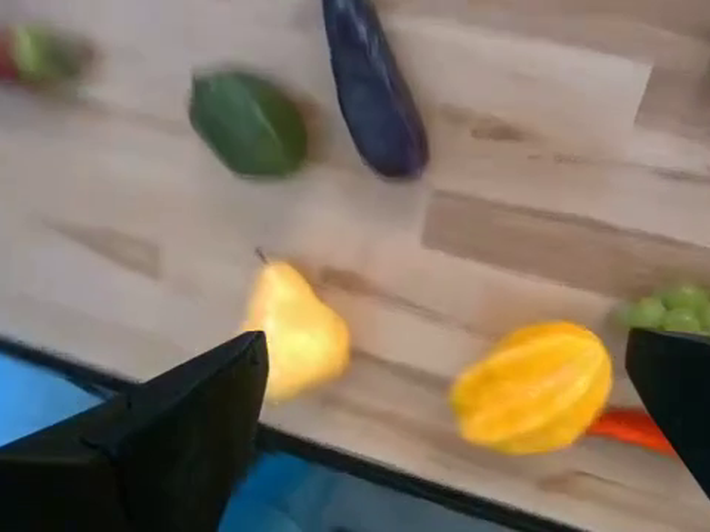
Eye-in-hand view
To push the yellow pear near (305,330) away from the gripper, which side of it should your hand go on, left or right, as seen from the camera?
right
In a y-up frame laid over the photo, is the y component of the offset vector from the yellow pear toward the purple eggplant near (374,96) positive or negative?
positive
